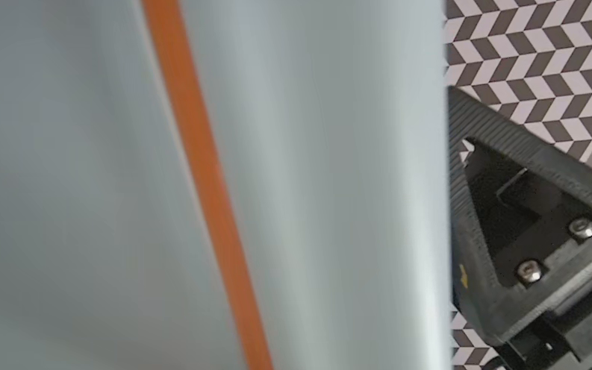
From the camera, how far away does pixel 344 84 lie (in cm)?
5.5

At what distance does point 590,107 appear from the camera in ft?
2.007

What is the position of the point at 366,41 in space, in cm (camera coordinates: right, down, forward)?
(0.7, -1.3, 5.4)

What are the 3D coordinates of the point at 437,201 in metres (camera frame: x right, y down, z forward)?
(0.018, 0.002, 0.065)

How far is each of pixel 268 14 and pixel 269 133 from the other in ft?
0.038

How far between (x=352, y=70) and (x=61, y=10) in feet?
0.104

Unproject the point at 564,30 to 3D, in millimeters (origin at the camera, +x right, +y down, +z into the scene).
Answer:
(304, -161, 609)

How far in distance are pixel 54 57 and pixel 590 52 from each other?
667mm

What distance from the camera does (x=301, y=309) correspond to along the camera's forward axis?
0.232 feet

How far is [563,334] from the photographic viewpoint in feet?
0.539

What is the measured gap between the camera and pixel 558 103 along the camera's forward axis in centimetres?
62.0

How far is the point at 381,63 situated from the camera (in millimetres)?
55

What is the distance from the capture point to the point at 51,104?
5.8 cm

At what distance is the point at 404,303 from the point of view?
70 mm

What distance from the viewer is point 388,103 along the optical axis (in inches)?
2.22
